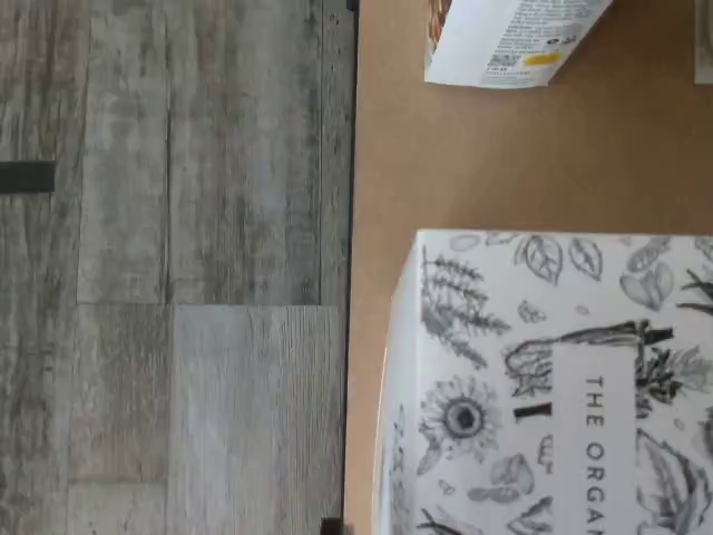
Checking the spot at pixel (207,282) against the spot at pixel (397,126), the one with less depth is the spot at pixel (397,126).
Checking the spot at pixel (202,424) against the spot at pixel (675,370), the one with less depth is the spot at pixel (675,370).
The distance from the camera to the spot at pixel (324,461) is 0.373 m.
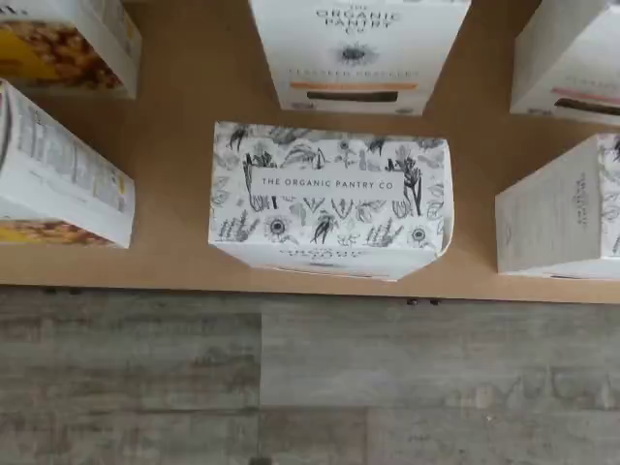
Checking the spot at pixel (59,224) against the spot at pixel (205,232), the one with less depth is the spot at pixel (59,224).
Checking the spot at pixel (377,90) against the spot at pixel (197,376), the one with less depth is the spot at pixel (377,90).
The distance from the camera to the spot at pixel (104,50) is 0.422 m.
